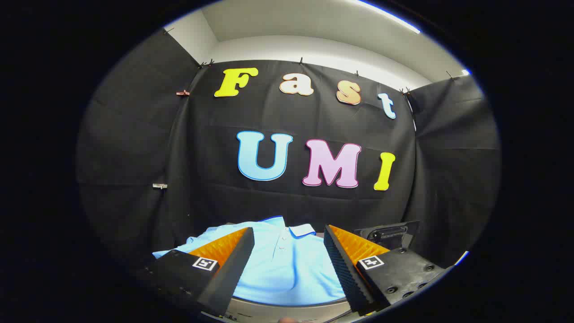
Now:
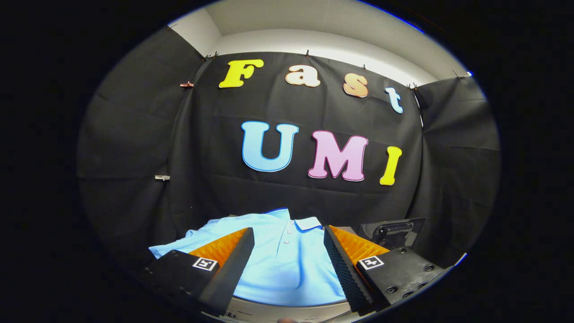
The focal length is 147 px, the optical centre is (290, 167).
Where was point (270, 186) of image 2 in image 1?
[265, 195]
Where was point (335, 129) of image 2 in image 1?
[328, 137]
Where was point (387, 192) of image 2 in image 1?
[381, 197]
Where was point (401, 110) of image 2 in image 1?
[393, 116]
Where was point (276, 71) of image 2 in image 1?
[270, 79]
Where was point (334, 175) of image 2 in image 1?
[328, 182]
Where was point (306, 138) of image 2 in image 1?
[300, 147]
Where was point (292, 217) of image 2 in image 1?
[287, 224]
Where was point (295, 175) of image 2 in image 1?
[290, 183]
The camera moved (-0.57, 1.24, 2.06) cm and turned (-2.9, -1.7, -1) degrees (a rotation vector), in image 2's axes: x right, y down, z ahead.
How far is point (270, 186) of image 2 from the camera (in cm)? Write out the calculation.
In image 1: (265, 195)
Lens distortion: small
Without the rotation = (265, 195) rotated by (2.9, 1.7, 1) degrees = (269, 187)
Shift in x = 269 − 270 = -1 px, too small to triangulate
Depth by eye ≈ 84.2 cm
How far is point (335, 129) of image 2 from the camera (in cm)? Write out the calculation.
In image 1: (328, 137)
Lens distortion: too large to triangulate
Depth by eye ≈ 85.6 cm
